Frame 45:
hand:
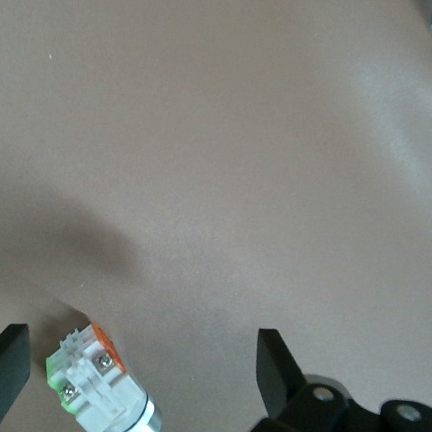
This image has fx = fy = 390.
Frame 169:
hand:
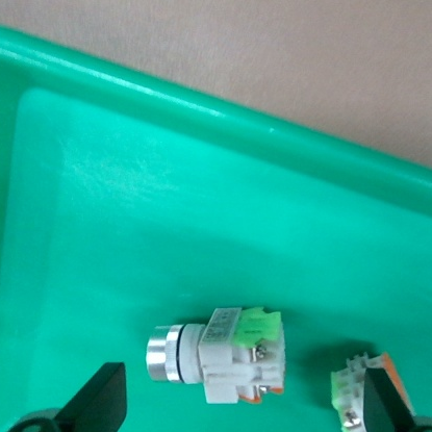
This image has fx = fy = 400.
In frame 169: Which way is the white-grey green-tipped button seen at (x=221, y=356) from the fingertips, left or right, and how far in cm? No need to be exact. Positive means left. +1
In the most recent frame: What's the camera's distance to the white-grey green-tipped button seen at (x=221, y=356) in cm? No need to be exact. 17
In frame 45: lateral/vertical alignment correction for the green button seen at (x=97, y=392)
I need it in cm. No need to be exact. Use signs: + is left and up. +2, -2
